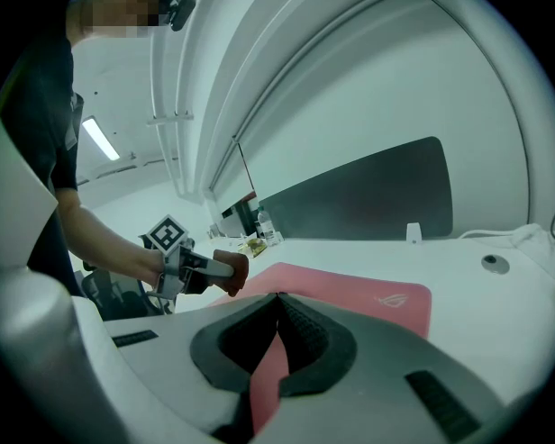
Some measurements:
Question: the surface at 293,132 vs the surface at 377,305, which is further away
Answer in JSON.
Answer: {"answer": "surface at 293,132"}

Question: What's the depth of the surface at 192,207 in this frame? Use mm. Roughly is fine. Answer in JSON.
Answer: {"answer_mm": 2877}

Question: How far is the surface at 293,132 located from the surface at 208,163? Use mm. Roughly is fine. Answer in JSON.
Answer: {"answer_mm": 1387}

Question: how far away is the surface at 388,250 from the camera in this shot
Use mm. Roughly is fine. Answer in JSON.
Answer: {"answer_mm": 295}

Question: For this image, determine the depth of the surface at 208,163. Use mm. Roughly is fine. Answer in JSON.
Answer: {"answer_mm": 1643}

Question: Depth to the surface at 298,188, please. Use mm. Roughly is fine. Answer in JSON.
Answer: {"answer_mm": 521}

